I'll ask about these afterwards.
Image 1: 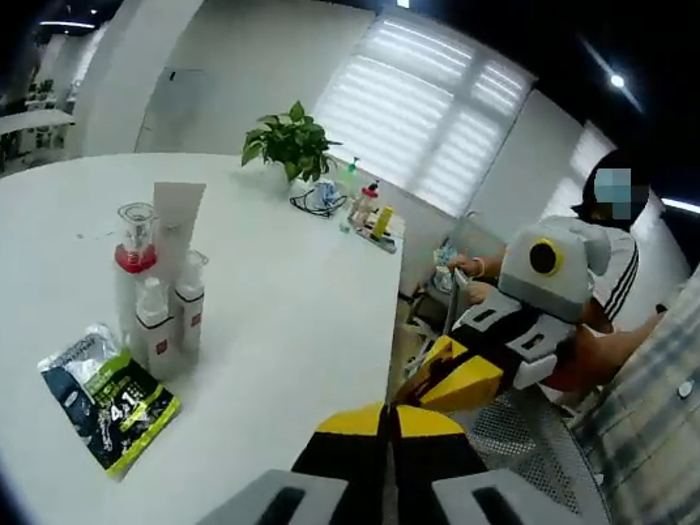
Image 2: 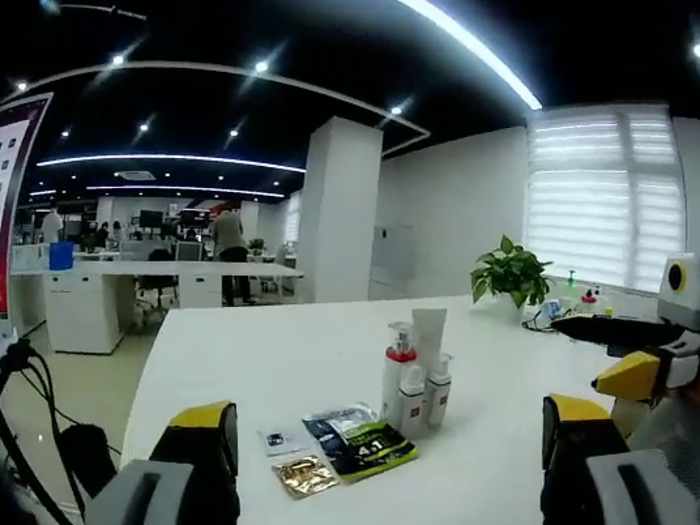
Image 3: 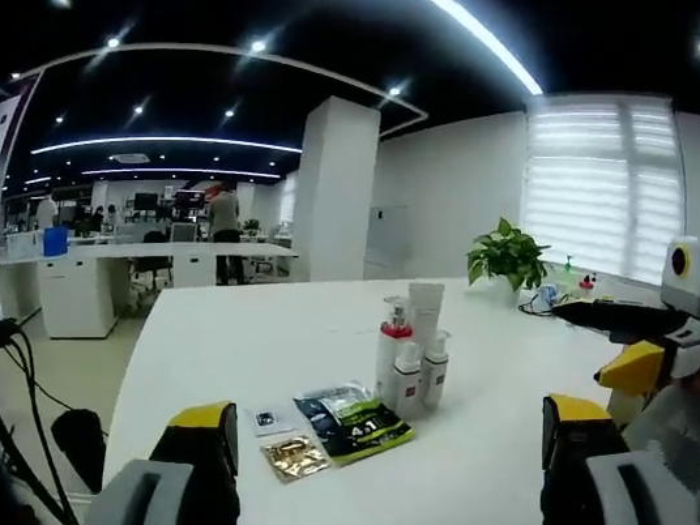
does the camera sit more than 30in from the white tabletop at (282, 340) No
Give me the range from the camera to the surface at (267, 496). 7.4in
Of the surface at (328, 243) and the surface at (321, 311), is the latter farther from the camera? No
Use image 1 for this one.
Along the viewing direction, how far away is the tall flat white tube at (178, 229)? 9.2in
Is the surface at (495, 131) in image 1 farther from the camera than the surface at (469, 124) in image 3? No
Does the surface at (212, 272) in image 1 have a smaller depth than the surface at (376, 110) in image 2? Yes
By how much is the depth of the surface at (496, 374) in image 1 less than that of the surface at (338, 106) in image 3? 106.9in
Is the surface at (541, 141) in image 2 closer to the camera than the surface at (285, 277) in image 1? No
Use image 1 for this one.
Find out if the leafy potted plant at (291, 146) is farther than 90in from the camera No
